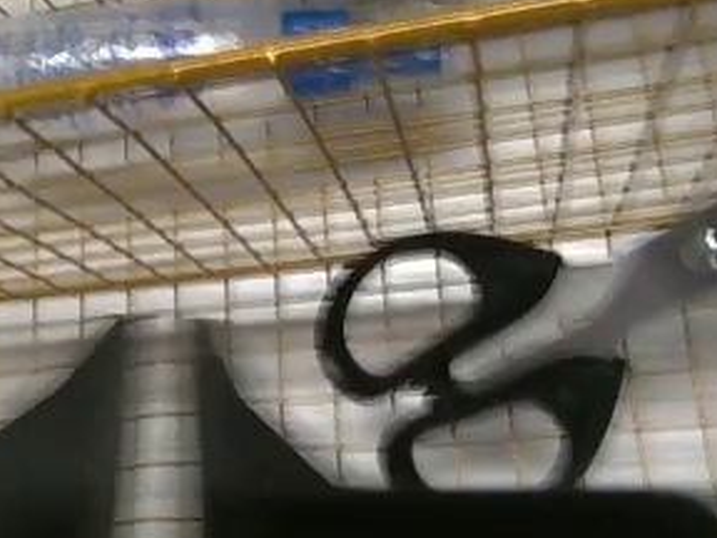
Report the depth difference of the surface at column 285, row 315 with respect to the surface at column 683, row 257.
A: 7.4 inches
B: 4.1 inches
B
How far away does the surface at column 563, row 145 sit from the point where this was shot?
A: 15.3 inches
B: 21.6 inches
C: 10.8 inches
C
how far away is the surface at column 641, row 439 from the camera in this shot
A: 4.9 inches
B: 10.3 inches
B
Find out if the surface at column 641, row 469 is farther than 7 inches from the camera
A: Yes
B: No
A
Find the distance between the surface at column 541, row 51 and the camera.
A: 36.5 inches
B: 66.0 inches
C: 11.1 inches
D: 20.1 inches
C
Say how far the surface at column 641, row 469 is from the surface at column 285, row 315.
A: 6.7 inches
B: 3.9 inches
B
